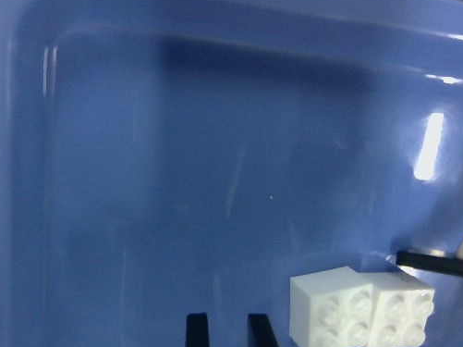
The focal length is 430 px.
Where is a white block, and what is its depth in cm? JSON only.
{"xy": [331, 301], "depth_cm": 18.8}
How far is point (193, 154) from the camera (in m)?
0.17
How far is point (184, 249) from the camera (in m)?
0.18
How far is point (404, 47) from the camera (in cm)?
17.0
